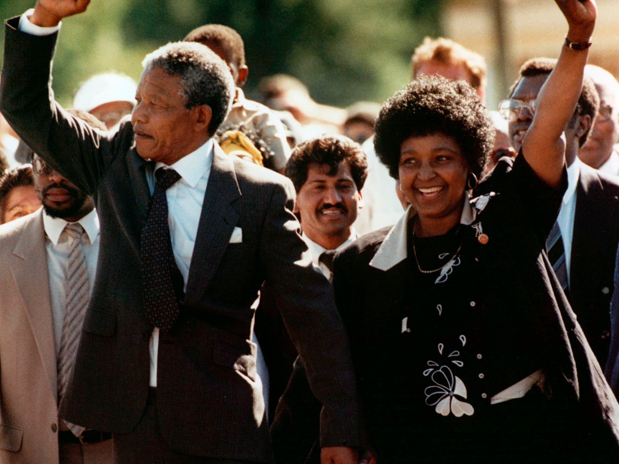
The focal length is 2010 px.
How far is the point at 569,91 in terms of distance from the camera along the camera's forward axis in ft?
23.1

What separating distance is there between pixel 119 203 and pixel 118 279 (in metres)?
0.31

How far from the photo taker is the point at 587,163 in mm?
11699

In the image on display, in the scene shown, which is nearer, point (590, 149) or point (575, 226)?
point (575, 226)

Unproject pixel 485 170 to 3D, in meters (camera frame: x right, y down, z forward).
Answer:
(0.74, -0.25, 8.40)

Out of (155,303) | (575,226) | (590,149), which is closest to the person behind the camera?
(155,303)

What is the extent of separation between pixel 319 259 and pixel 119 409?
2844 millimetres

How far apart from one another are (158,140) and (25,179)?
126 inches

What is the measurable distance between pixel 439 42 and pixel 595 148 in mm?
2628

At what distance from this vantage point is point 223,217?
745 centimetres

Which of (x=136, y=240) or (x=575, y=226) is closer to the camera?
(x=136, y=240)

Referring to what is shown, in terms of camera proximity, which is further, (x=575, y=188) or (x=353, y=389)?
(x=575, y=188)

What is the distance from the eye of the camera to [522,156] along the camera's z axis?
7.30 metres

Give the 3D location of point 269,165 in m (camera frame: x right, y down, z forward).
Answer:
(-0.23, -0.38, 11.56)

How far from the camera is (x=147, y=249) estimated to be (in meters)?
7.26

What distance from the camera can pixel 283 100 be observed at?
23025mm

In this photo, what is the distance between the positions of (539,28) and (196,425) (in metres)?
54.1

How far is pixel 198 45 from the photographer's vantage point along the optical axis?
793 centimetres

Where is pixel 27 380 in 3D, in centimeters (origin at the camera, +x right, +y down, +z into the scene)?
(-118, 62, 845)

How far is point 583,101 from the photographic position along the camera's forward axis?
9.87m

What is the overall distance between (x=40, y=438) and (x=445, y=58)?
6.14m

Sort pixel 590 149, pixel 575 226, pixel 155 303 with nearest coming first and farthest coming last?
pixel 155 303 → pixel 575 226 → pixel 590 149

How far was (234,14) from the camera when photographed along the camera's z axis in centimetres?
7803
